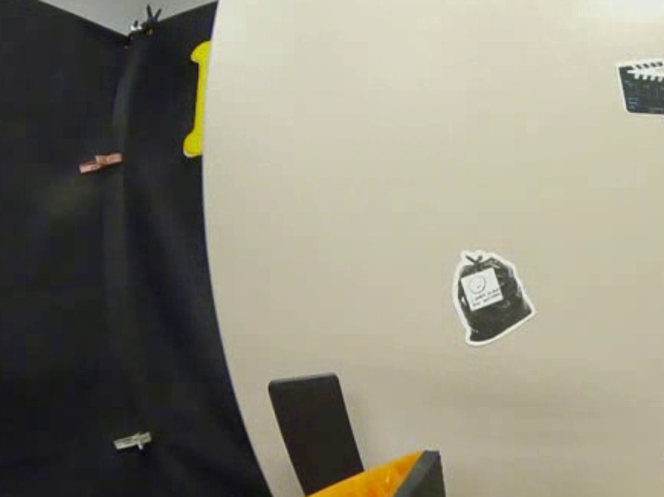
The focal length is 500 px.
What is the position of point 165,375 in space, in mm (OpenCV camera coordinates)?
(-375, 289, 992)

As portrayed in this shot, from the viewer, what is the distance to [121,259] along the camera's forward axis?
1.035 m

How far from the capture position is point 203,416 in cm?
95.9

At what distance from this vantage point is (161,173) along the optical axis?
3.356 feet

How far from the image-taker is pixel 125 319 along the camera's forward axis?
1.025m

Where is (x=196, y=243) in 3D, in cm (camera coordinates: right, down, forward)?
(-27.6, -1.1, 97.7)

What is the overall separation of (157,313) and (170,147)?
379 millimetres

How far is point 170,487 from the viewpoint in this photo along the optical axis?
992 mm

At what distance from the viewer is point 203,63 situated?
3.312ft

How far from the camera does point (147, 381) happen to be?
100.7 centimetres

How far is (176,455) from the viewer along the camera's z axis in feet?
3.230
